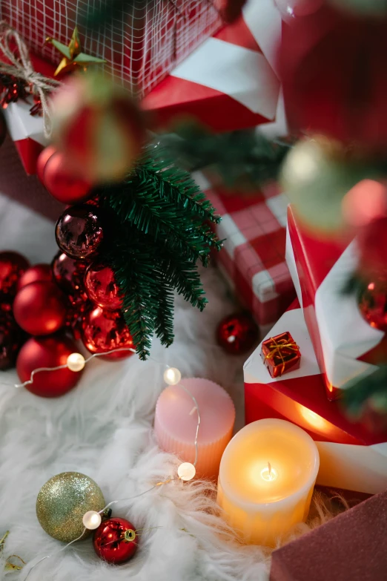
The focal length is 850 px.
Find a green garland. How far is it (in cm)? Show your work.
Location: (156, 243)
Opposite edges: (144, 358), (159, 147)
Apparent span = √((159 - 144)² + (358 - 147)²) = 212 px
Actual span ≈ 15.1 cm
Distance = focal length × actual span / apparent span = 850 × 15.1 / 212 = 60.5 cm
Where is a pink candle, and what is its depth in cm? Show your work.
Location: (186, 423)
Opposite edges: (184, 379), (209, 477)
Apparent span = √((209 - 184)² + (477 - 379)²) = 101 px
Actual span ≈ 7.7 cm
Distance = focal length × actual span / apparent span = 850 × 7.7 / 101 = 64.8 cm
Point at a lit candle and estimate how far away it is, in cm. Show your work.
Location: (268, 480)
Opposite edges: (250, 542), (282, 421)
Apparent span = √((282 - 250)² + (542 - 421)²) = 125 px
Actual span ≈ 8.9 cm
Distance = focal length × actual span / apparent span = 850 × 8.9 / 125 = 60.5 cm
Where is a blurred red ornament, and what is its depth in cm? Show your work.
Location: (98, 127)
Opposite edges: (80, 76), (116, 179)
Apparent span = √((116 - 80)² + (179 - 76)²) = 109 px
Actual span ≈ 7.1 cm
Distance = focal length × actual span / apparent span = 850 × 7.1 / 109 = 55.4 cm
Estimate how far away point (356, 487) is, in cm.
62.2
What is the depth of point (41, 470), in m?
0.67
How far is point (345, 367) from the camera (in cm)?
56.1
